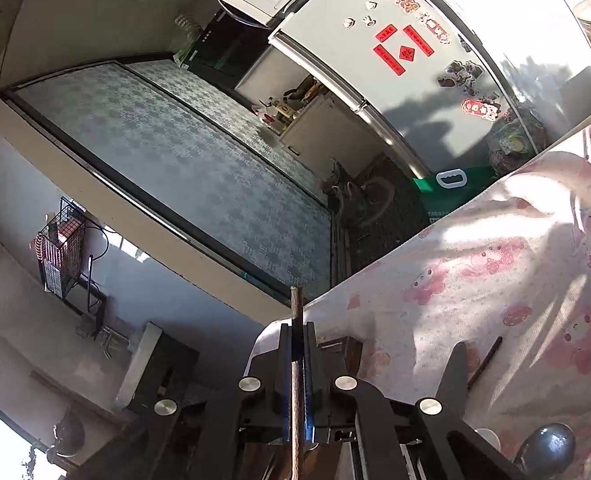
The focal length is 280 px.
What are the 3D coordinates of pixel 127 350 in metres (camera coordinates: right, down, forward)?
(-0.767, 0.488, 0.999)

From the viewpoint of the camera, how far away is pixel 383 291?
1.141ft

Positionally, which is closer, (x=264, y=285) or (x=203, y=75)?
(x=264, y=285)

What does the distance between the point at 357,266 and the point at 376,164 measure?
0.947m

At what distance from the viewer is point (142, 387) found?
30.60 inches

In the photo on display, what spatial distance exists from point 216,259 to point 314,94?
4.817ft

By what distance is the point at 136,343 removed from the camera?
0.884 m

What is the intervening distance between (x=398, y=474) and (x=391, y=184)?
1799 mm

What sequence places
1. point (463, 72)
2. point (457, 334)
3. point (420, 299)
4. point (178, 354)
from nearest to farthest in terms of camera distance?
point (457, 334), point (420, 299), point (463, 72), point (178, 354)

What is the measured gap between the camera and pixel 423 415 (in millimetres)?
58

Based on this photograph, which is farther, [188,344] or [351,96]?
[188,344]

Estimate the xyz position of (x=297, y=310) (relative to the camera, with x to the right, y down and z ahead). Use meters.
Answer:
(0.001, 0.030, 0.112)

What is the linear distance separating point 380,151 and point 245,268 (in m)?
1.459

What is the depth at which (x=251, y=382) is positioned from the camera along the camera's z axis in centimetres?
7.7

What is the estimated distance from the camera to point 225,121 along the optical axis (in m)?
1.736

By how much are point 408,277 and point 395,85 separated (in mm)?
539

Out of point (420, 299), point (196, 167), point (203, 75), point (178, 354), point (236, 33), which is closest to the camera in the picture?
point (420, 299)

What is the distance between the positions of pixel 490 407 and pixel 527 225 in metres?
0.181

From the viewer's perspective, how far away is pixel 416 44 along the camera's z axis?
0.514m

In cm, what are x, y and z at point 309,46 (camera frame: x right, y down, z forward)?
(3.3, -49.3, 56.6)

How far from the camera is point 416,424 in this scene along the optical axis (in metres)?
0.058

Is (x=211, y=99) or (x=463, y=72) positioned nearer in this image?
(x=463, y=72)

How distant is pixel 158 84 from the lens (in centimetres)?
148.1
